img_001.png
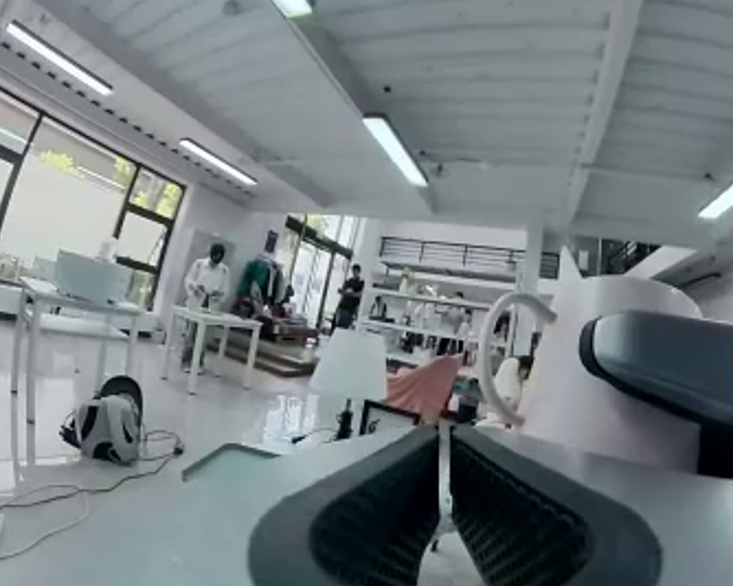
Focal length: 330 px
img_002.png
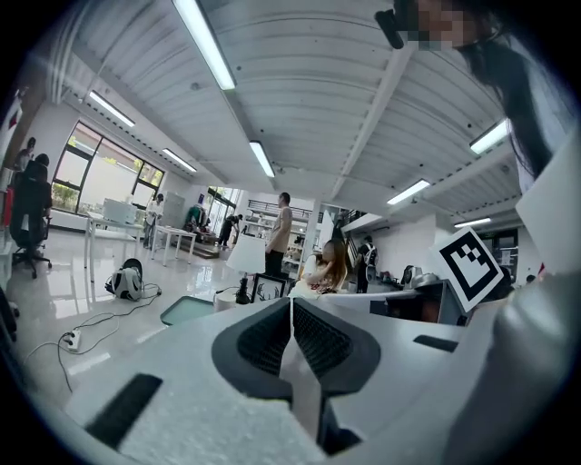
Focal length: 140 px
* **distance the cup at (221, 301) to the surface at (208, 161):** 404cm.
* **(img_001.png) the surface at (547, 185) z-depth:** 327cm.
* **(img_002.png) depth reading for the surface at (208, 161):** 322cm.
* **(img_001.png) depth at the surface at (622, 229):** 343cm.
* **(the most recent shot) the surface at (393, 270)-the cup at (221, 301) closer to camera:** The cup at (221, 301).
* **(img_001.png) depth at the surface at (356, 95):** 242cm.
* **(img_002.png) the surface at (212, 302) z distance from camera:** 57cm.
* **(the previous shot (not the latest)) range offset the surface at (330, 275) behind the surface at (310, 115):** 266cm.
